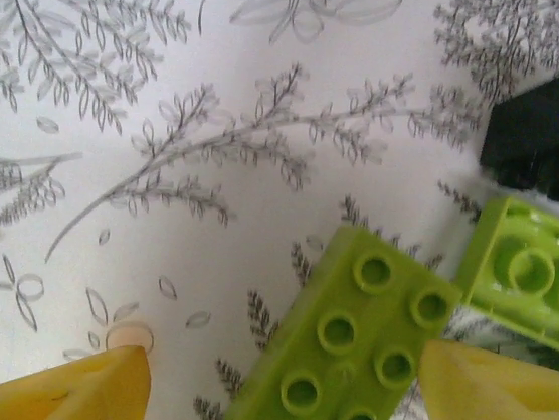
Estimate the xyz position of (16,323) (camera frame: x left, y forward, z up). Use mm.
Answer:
(71, 103, -31)

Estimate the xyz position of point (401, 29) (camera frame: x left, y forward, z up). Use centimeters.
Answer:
(-3.6, 11.6, 5.3)

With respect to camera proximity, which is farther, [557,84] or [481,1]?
[481,1]

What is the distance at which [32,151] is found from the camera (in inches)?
4.14

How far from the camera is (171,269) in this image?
0.108 meters

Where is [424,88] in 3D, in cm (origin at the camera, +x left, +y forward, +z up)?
(-4.3, 11.6, 3.6)

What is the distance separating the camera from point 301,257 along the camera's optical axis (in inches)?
4.38

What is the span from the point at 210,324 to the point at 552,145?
0.096m

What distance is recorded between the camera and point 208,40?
111 millimetres

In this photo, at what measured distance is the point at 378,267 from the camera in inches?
3.77

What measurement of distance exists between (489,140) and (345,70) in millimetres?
47

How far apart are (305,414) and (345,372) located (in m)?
0.014

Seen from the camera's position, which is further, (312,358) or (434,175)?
(434,175)

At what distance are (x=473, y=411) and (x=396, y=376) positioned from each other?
1.04 inches

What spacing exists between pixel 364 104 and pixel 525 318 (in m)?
0.075

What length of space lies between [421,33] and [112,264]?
4.37 inches

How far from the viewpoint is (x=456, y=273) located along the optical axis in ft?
0.363

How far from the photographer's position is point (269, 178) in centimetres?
11.1

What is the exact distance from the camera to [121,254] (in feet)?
0.350

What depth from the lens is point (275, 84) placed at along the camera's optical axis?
11.2cm
